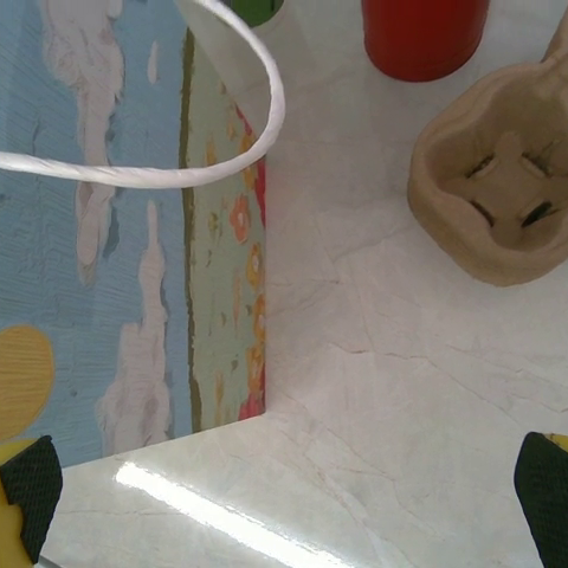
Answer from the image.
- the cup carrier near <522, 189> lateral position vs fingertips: Right by 14.7 cm
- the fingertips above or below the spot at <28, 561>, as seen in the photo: Above
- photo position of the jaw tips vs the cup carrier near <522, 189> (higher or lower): Lower
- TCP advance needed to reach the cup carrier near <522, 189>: 21.4 cm
